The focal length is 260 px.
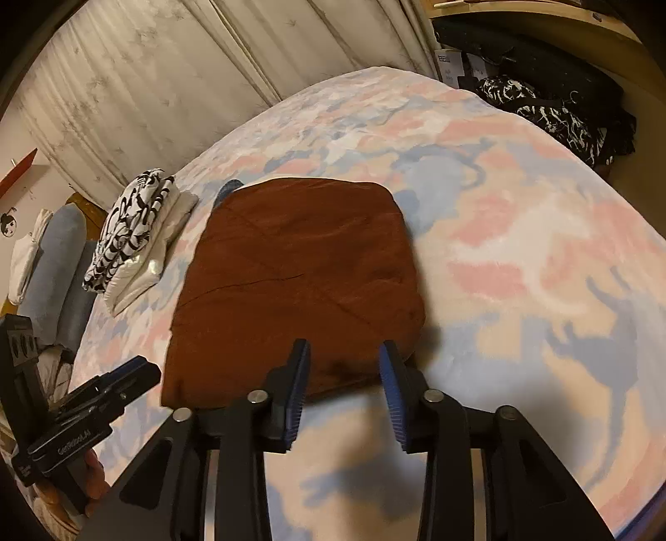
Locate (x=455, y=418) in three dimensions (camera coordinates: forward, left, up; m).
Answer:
(0.062, -0.033, -0.041)

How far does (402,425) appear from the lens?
0.219 ft

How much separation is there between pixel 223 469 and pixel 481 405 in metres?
0.213

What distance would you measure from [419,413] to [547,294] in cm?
23.2

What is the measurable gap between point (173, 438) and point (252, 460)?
0.025m

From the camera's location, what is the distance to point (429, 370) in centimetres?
21.4

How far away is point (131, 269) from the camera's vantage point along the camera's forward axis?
461 millimetres

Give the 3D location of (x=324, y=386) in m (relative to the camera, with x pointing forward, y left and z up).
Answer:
(0.198, 0.014, -0.089)

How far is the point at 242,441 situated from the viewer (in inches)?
2.08

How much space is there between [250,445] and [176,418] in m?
0.027

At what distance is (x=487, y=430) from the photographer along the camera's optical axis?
5.8 centimetres

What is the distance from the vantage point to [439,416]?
6.3 centimetres

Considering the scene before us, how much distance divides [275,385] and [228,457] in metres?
0.035

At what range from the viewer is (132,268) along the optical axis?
1.520ft

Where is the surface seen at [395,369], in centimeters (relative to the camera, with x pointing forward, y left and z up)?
(9.2, -2.0, -3.5)

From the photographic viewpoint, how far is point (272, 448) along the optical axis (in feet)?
0.195

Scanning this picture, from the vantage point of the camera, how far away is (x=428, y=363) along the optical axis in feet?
0.713
